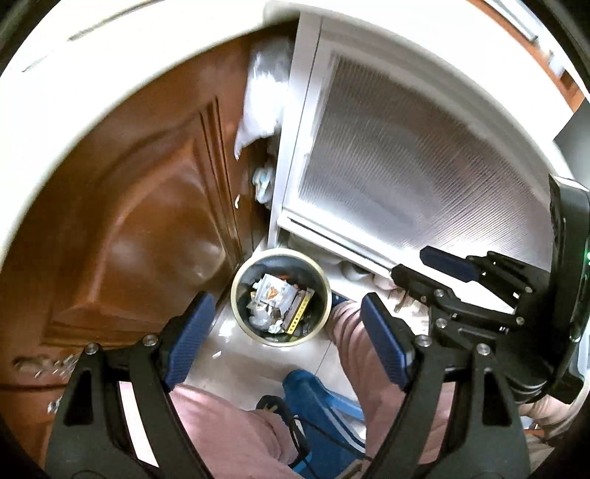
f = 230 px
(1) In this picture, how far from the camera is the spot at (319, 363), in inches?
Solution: 28.5 in
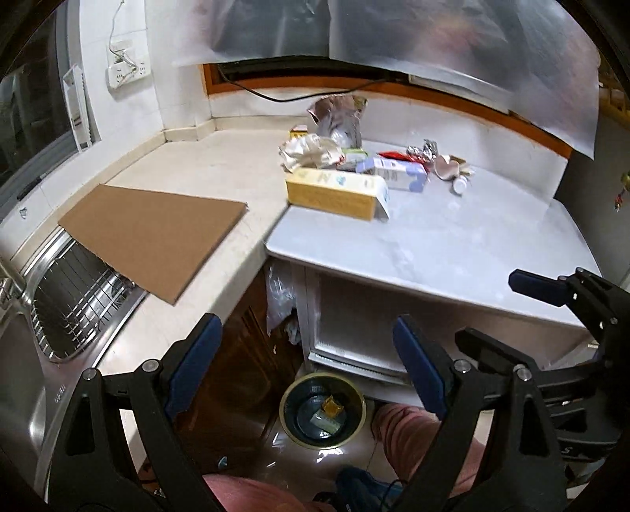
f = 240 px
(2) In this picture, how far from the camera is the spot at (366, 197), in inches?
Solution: 11.4 in
